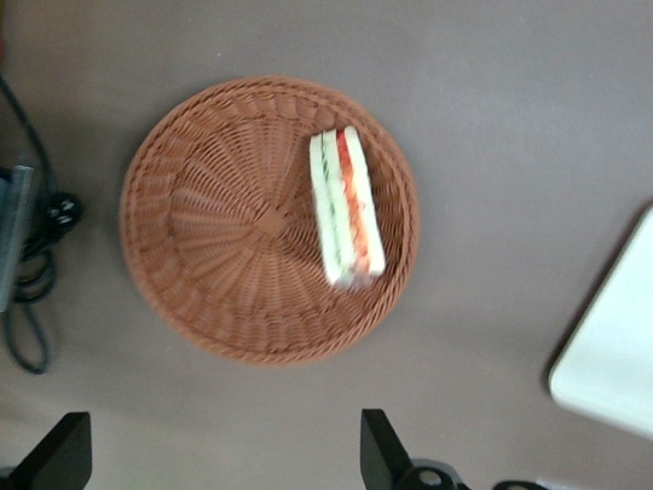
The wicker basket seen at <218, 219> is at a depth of four hundred ninety millimetres.
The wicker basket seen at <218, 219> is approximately two hundred eighty-eight millimetres in width.
